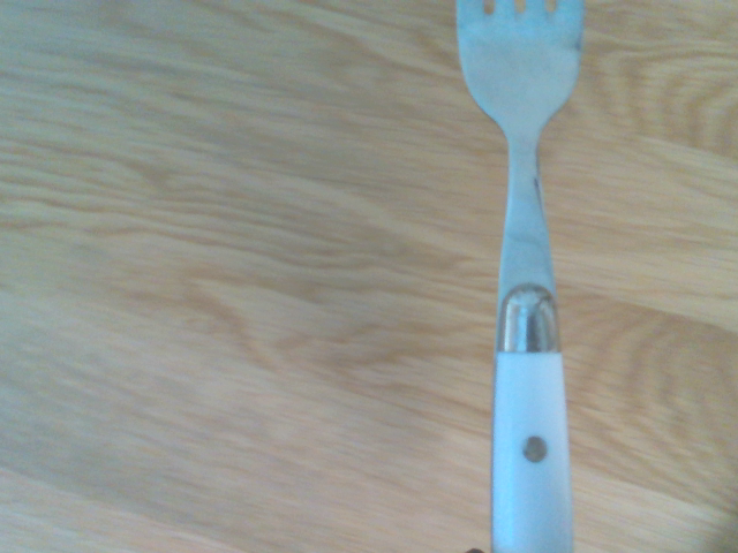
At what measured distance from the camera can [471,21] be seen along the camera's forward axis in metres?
0.21

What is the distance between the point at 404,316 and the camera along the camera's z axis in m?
0.21

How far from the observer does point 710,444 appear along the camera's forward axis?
20.2cm

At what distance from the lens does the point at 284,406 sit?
0.21 metres

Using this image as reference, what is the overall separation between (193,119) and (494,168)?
0.315 ft

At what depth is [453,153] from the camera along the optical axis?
0.709 ft

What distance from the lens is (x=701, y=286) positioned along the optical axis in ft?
0.68

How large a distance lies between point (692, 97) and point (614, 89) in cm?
2.3

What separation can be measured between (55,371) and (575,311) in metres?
0.16

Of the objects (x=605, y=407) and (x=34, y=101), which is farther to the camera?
(x=34, y=101)

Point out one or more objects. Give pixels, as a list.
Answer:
- white-handled table fork [531,444]

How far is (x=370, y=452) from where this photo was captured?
0.21 metres

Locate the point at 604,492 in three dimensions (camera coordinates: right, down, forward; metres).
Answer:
(0.067, 0.064, 0.202)

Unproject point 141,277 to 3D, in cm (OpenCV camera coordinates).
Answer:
(-7.1, 0.2, 21.9)

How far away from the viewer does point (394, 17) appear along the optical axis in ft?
0.73

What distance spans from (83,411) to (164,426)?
0.03 metres
